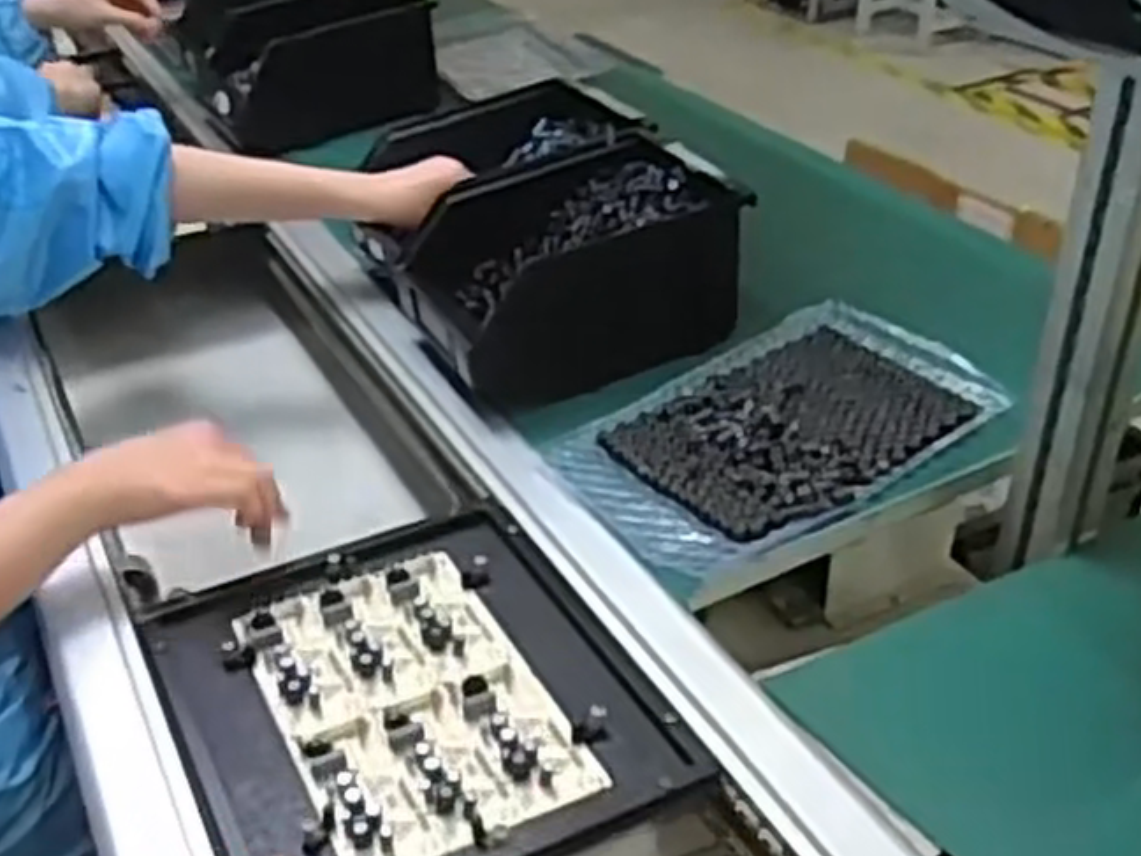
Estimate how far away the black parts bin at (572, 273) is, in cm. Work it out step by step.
Endpoints: (398, 303), (751, 198)
Actual size ~ 27.1 cm
Size in pixels = sqrt((751 - 398)**2 + (303 - 198)**2) = 368 px
Focal length ~ 1260 px
Depth = focal length * actual size / size in pixels = 1260 * 27.1 / 368 = 92.8 cm
